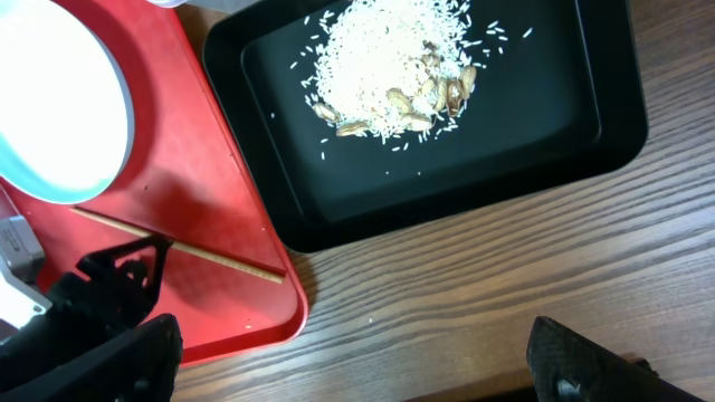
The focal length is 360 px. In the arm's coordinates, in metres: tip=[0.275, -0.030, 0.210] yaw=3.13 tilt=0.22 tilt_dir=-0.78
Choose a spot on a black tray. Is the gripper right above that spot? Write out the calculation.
Black tray: at (552, 130)
Where the gripper would land: (396, 171)
Gap right in the picture ≈ 0.116 m
Gap up in the picture ≈ 0.036 m
Picture right, in the arm's axes = (cos(yaw), sin(yaw)) = (cos(3.13), sin(3.13)) = (-1.000, 0.012)
Picture up, in the arm's axes = (-sin(yaw), cos(yaw)) = (-0.012, -1.000)
Move = gap right × picture right + gap up × picture up = 0.116 × (-1.000, 0.012) + 0.036 × (-0.012, -1.000) = (-0.116, -0.035) m
Goal = tip + move = (0.275, -0.030) + (-0.116, -0.035) = (0.159, -0.065) m
Distance to move = √((-0.116)² + (-0.035)²) = 0.121 m
Lined up (within 0.02 m)? 0.121 ≥ 0.02, so no
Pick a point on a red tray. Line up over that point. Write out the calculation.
Red tray: at (182, 191)
Where the gripper would land: (396, 171)
Gap right in the picture ≈ -0.203 m
Gap up in the picture ≈ -0.029 m
Picture right, in the arm's axes = (cos(yaw), sin(yaw)) = (cos(3.13), sin(3.13)) = (-1.000, 0.012)
Picture up, in the arm's axes = (-sin(yaw), cos(yaw)) = (-0.012, -1.000)
Move = gap right × picture right + gap up × picture up = -0.203 × (-1.000, 0.012) + (-0.029) × (-0.012, -1.000) = (0.203, 0.027) m
Goal = tip + move = (0.275, -0.030) + (0.203, 0.027) = (0.478, -0.003) m
Distance to move = √(0.203² + 0.027²) = 0.205 m
Lined up before moving (within 0.02 m)? 0.205 ≥ 0.02, so no
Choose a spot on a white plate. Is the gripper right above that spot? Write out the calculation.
White plate: at (65, 101)
Where the gripper would land: (396, 171)
Gap right in the picture ≈ -0.313 m
Gap up in the picture ≈ 0.054 m
Picture right, in the arm's axes = (cos(yaw), sin(yaw)) = (cos(3.13), sin(3.13)) = (-1.000, 0.012)
Picture up, in the arm's axes = (-sin(yaw), cos(yaw)) = (-0.012, -1.000)
Move = gap right × picture right + gap up × picture up = -0.313 × (-1.000, 0.012) + 0.054 × (-0.012, -1.000) = (0.312, -0.058) m
Goal = tip + move = (0.275, -0.030) + (0.312, -0.058) = (0.587, -0.088) m
Distance to move = √(0.312² + (-0.058)²) = 0.317 m
Lined up (within 0.02 m)? 0.317 ≥ 0.02, so no
